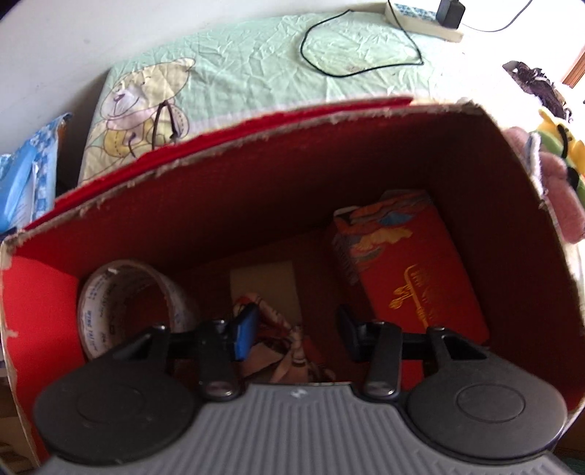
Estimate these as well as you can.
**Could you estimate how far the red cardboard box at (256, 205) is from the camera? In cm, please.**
~15.2cm

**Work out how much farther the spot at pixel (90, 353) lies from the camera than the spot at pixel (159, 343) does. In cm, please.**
~5.0cm

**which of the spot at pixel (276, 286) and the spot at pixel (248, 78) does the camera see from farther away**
The spot at pixel (248, 78)

